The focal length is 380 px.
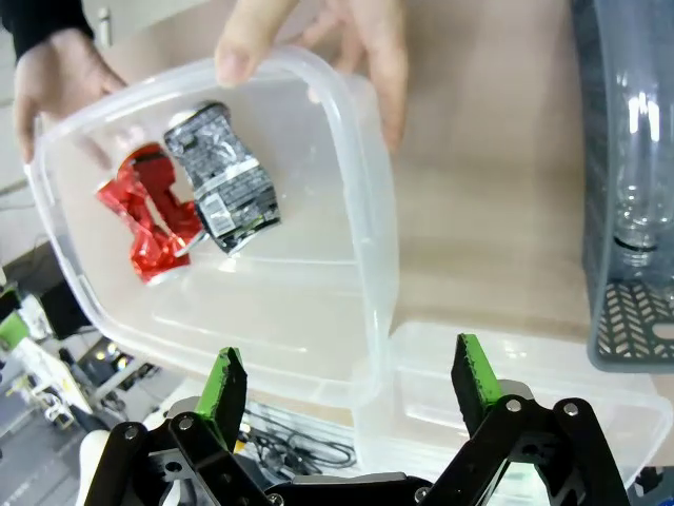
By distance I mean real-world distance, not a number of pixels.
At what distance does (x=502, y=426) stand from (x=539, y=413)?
0.014m

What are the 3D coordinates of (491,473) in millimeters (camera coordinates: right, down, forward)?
(34, 47, 71)

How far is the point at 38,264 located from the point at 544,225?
7.882 feet

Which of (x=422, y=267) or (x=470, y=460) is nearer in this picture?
(x=470, y=460)

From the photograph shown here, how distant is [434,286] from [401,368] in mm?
128

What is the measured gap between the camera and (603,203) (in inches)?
7.54

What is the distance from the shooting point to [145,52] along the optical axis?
0.399 metres

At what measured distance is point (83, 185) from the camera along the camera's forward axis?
11.97 inches

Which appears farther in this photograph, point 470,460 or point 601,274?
point 601,274

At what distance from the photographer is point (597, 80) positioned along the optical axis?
177mm

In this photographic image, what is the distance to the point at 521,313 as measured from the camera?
14.06 inches

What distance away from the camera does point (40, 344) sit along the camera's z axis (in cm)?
150.7

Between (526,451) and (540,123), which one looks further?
(540,123)

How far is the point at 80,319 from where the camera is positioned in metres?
1.549

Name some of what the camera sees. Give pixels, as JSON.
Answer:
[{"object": "clear tub", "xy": [365, 216]}]

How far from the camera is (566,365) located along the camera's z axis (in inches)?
14.12

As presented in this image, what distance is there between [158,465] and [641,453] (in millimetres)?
582

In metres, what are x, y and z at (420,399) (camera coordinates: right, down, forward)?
(0.107, 0.177, 0.462)
